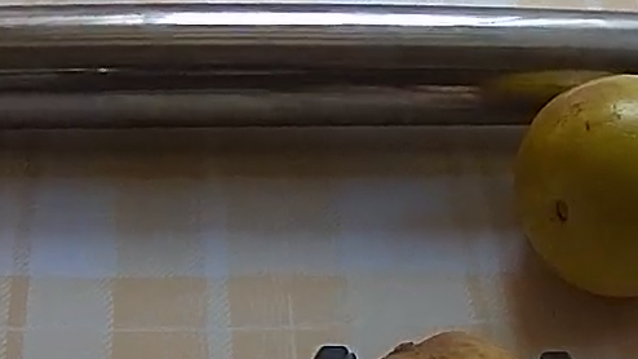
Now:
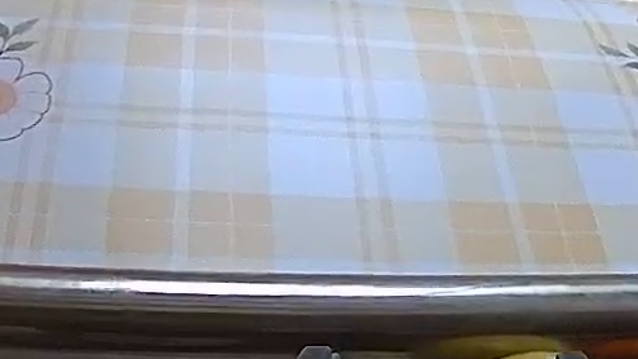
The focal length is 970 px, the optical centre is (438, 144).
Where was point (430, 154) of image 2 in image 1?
out of view
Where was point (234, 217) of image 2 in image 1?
out of view
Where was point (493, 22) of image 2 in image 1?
out of view
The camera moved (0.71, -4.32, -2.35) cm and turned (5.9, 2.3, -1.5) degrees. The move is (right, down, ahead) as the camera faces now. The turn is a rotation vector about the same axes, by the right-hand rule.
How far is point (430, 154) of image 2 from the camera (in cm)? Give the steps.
In image 1: out of view, so can't triangulate
Depth ~ 32.3 cm
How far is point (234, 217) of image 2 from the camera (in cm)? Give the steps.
In image 1: out of view, so can't triangulate
Depth ~ 28.4 cm
